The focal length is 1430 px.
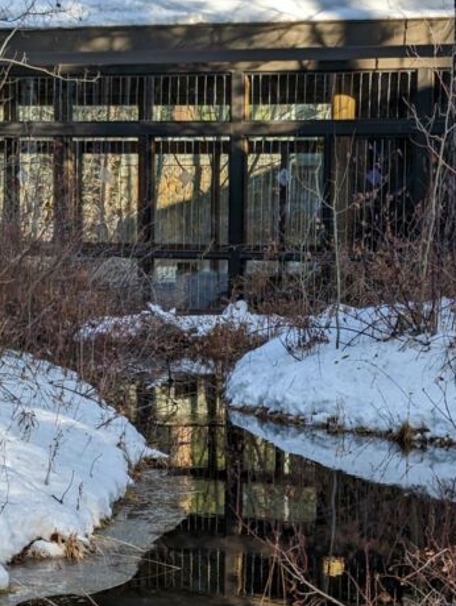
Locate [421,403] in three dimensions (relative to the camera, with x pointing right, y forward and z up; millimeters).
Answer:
(1556, 11523, -811)

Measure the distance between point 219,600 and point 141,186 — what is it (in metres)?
11.3

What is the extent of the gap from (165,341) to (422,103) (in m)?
4.12

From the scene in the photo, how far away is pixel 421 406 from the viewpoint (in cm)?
1150

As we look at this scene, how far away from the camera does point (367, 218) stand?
16929mm

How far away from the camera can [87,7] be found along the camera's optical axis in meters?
17.9

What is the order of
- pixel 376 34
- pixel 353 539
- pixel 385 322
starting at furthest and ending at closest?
pixel 376 34 → pixel 385 322 → pixel 353 539

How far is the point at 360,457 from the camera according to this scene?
10756mm

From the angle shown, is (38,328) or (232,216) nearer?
(38,328)

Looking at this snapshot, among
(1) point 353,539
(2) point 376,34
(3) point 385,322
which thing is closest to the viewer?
(1) point 353,539

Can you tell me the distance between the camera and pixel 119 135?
17.9 metres

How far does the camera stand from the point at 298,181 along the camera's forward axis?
17.8 metres

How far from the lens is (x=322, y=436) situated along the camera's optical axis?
39.0 ft

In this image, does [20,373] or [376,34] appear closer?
[20,373]

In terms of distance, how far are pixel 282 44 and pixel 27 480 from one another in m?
9.96

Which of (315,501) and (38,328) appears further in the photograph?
(38,328)

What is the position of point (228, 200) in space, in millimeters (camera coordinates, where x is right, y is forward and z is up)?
(8, 17757, 1244)

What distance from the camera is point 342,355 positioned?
42.5 feet

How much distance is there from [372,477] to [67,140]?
9.37 meters

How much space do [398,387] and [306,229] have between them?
209 inches

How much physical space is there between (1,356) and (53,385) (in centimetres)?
44

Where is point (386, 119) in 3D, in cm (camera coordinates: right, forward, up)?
(184, 1689, 212)

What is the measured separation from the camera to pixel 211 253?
17653mm
